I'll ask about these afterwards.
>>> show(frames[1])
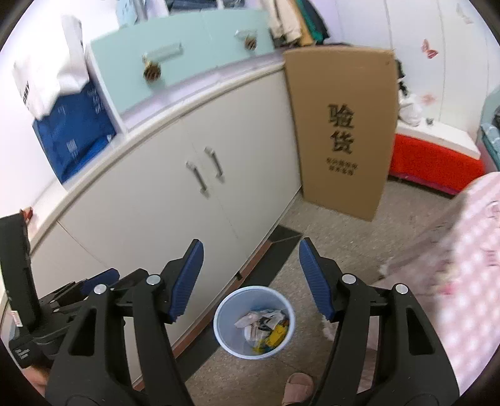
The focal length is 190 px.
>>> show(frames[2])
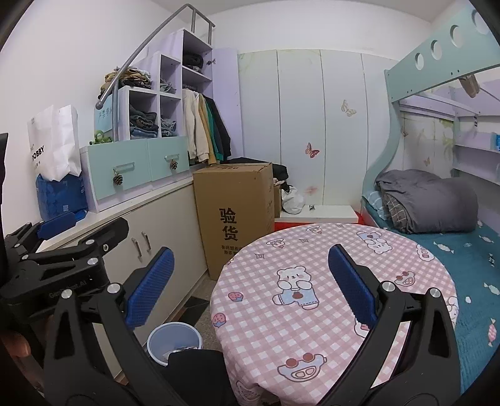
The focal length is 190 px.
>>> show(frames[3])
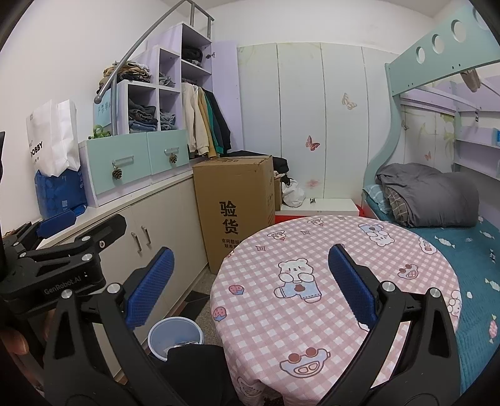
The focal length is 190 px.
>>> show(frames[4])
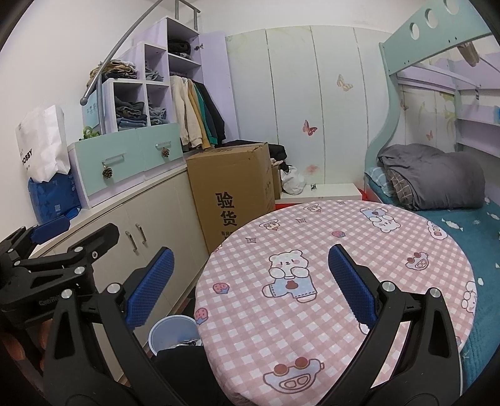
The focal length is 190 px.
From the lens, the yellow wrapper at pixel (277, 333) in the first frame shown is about 603 mm away.
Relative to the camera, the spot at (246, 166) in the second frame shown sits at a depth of 1186 mm.
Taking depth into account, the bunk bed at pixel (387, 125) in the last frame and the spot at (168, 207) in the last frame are 1783 mm apart.
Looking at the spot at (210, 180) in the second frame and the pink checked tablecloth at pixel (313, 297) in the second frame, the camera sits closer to the pink checked tablecloth at pixel (313, 297) in the second frame.
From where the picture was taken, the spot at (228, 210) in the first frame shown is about 663 mm away.
